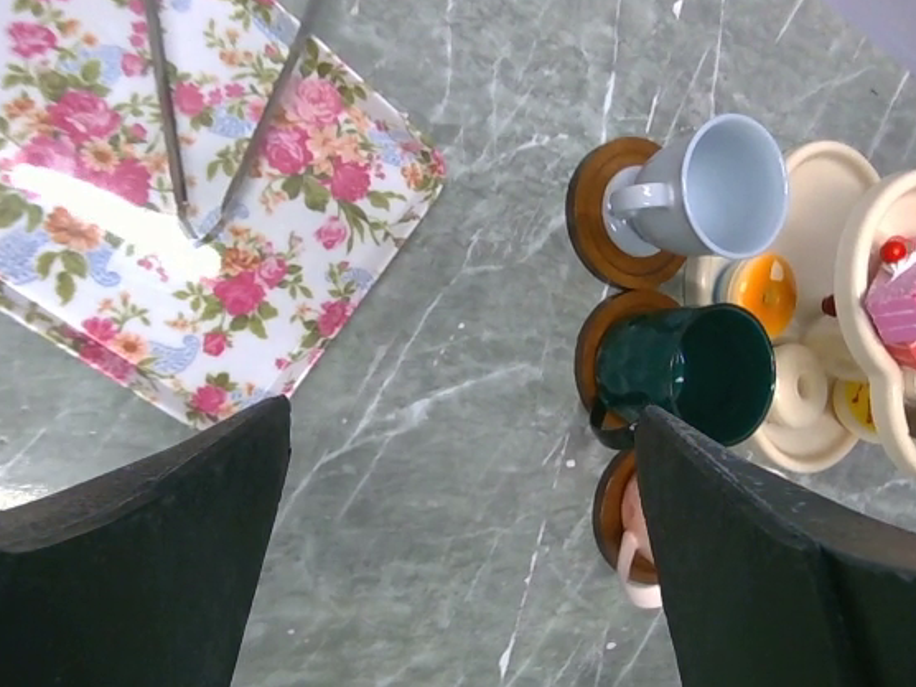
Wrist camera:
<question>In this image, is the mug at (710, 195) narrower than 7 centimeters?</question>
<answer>no</answer>
